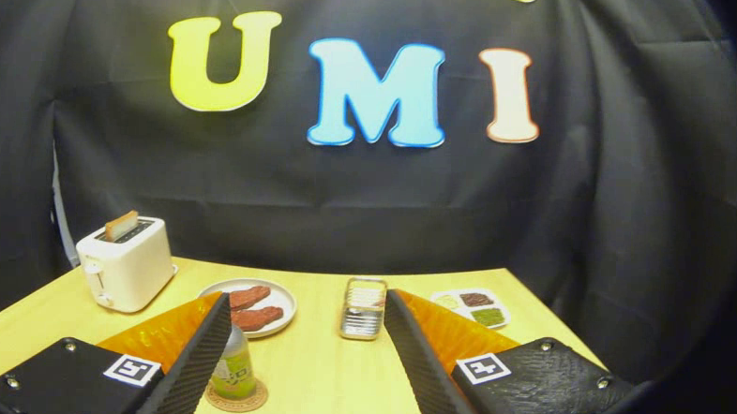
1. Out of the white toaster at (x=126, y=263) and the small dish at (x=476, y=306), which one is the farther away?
The small dish.
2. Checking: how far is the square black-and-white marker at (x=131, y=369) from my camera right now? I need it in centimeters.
5.7 centimeters.
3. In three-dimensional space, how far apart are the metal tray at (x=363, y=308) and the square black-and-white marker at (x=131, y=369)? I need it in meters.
0.473 meters.
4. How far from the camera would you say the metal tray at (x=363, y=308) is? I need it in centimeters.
50.4 centimeters.
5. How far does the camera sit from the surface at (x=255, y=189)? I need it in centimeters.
72.4 centimeters.
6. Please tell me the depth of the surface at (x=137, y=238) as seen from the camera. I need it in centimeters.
46.6 centimeters.
